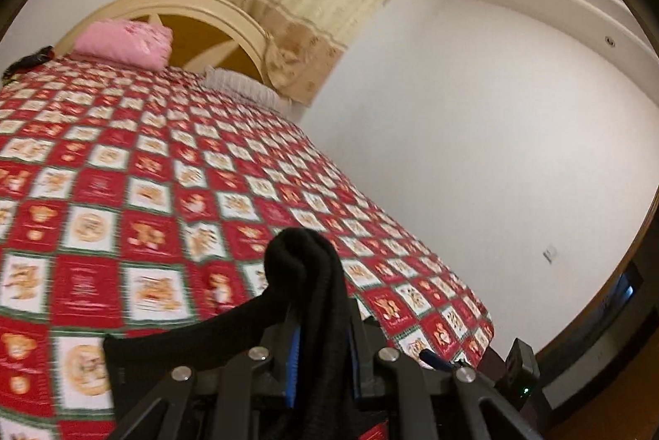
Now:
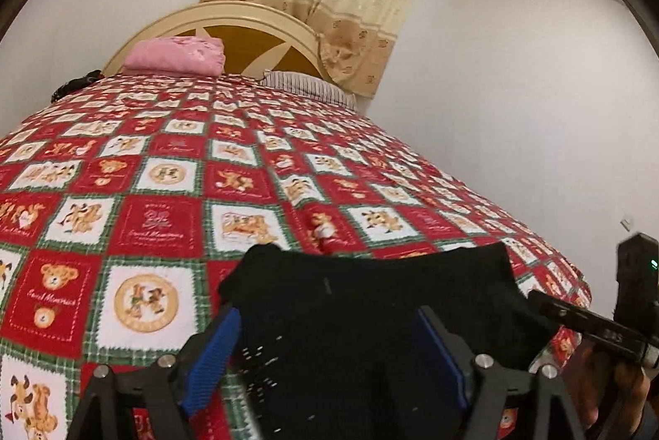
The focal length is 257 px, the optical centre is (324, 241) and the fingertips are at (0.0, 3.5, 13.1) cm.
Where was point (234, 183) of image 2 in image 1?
[147, 239]
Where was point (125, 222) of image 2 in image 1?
[59, 289]
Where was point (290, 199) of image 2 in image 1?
[194, 257]
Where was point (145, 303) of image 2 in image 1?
[89, 371]
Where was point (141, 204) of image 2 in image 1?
[70, 268]
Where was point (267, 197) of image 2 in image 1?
[175, 255]
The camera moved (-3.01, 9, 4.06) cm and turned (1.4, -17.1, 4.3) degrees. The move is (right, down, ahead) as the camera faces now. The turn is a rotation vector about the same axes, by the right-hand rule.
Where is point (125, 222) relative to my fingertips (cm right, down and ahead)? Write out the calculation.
In image 1: (59, 289)
Lens distortion: too large to triangulate
Estimated depth: about 18.3 cm
Right of the camera: about -18.3 cm
Down from the camera: about -1.7 cm
Offset = (right, down, depth) - fingertips = (-18.3, -1.7, 18.3) - (0.0, 3.5, 13.1) = (-18.3, -5.2, 5.2) cm
Between the fingers? no
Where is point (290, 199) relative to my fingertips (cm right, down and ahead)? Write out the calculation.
In image 1: (194, 257)
Lens distortion: small
Without the rotation = (194, 257) rotated by (-1.4, 17.1, -4.3) degrees = (281, 268)
Parallax in y = 268 - 199 = 69 px
Pixels from centre = 268 - 241 = 27 px
Depth = (focal length * move down - pixels from centre * move ahead) / parallax = (257 * 9 - 27 * 4.06) / 69 = (2313 - 109.62) / 69 = 2203.38 / 69 = 31.9 cm
Right of the camera = (x - centre x) * depth / focal length = (290 - 324) * 31.9 / 257 = -4.2 cm
Down from the camera = (y - centre y) * depth / focal length = (199 - 241) * 31.9 / 257 = -5.2 cm
Offset = (right, down, depth) - fingertips = (-4.2, -5.2, 31.9) - (0.0, 3.5, 13.1) = (-4.2, -8.7, 18.8) cm
Between the fingers? no
